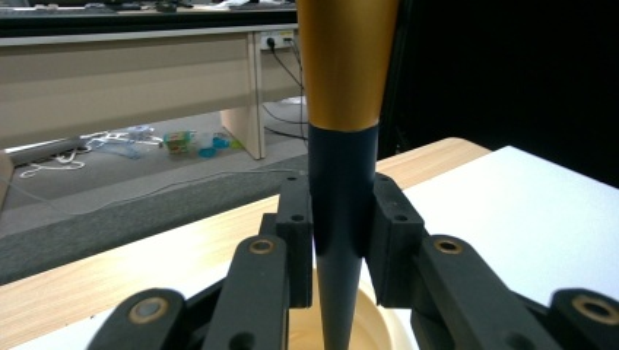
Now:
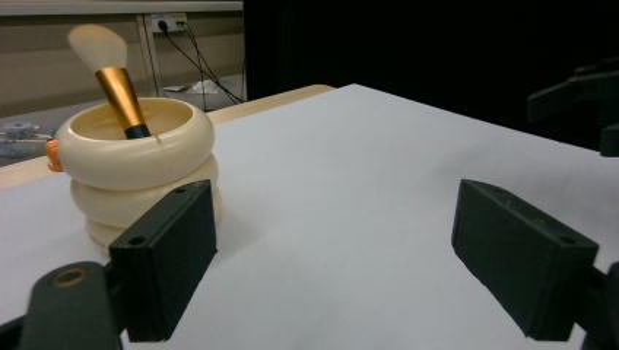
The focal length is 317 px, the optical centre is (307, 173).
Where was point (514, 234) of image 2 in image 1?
on the gripper
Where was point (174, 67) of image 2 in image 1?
[276, 83]
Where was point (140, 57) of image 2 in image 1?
[246, 73]
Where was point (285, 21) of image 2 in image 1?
[399, 40]
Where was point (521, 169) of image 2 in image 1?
out of view
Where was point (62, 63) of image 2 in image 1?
[178, 79]
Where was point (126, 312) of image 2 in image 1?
on the gripper
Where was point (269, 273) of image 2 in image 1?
out of view
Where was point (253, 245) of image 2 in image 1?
out of view
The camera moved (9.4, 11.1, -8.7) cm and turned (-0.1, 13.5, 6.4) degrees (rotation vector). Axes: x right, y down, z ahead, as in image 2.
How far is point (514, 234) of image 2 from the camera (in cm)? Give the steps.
Same point in image 1: it moves with the camera, so can't triangulate
Estimated depth ≈ 7.5 cm
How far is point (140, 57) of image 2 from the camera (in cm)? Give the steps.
Same point in image 1: (246, 73)
Lens distortion: small
Corrected for the turn = (246, 73) rotated by (0.1, -13.5, -6.4) degrees = (151, 77)
Parallax in y = 77 - 57 = 20 px
Pixels from centre = 77 - 173 = -96 px
Depth = (focal length * move down - pixels from centre * move ahead) / parallax = (317 * 11.1 - (-96) * (-8.7)) / 20 = (3518.7 - 835.2) / 20 = 2683.5 / 20 = 134.2 cm
